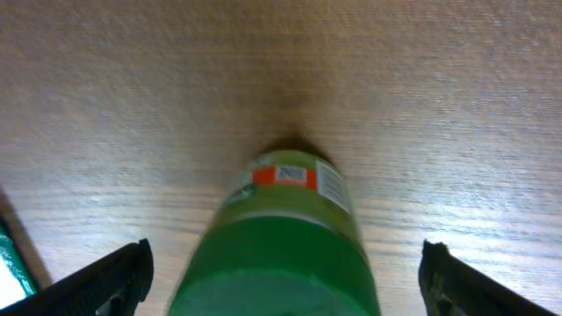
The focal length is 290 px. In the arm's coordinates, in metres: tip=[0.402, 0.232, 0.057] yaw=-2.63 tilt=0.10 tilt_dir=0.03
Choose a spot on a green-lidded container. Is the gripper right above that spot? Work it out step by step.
Green-lidded container: at (279, 263)
Going straight down, the gripper lands at: (277, 261)
Error right in the image ≈ 0.002 m
Error up in the image ≈ 0.015 m
Image right, in the arm's axes = (cos(yaw), sin(yaw)) = (cos(-2.63), sin(-2.63)) = (-0.872, -0.490)
Image up, in the arm's axes = (-sin(yaw), cos(yaw)) = (0.490, -0.872)
Move = error right × image right + error up × image up = 0.002 × (-0.872, -0.490) + 0.015 × (0.490, -0.872) = (0.006, -0.014) m
Target = tip + move = (0.402, 0.232) + (0.006, -0.014) = (0.408, 0.218) m
Length of the move = √(0.006² + (-0.014)²) = 0.015 m
Lined up (within 0.02 m)? 0.015 < 0.02, so yes
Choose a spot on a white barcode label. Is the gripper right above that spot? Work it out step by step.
White barcode label: at (291, 174)
Going straight down, the gripper lands at: (277, 261)
Error right in the image ≈ 0.002 m
Error up in the image ≈ 0.018 m
Image right, in the arm's axes = (cos(yaw), sin(yaw)) = (cos(-2.63), sin(-2.63)) = (-0.872, -0.490)
Image up, in the arm's axes = (-sin(yaw), cos(yaw)) = (0.490, -0.872)
Move = error right × image right + error up × image up = 0.002 × (-0.872, -0.490) + 0.018 × (0.490, -0.872) = (0.007, -0.017) m
Target = tip + move = (0.402, 0.232) + (0.007, -0.017) = (0.409, 0.215) m
Length of the move = √(0.007² + (-0.017)²) = 0.018 m
Lined up (within 0.02 m)? 0.018 < 0.02, so yes
